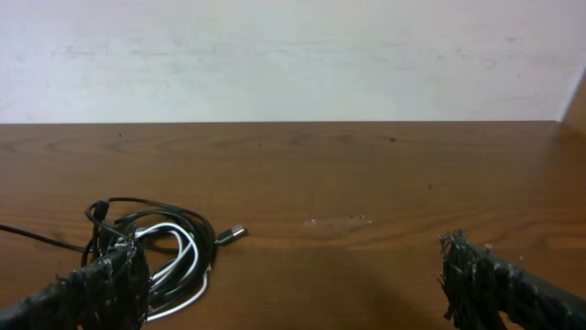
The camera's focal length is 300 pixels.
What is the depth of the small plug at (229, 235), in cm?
30.9
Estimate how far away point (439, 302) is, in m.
0.262
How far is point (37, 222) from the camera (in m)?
0.370
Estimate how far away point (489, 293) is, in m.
0.071
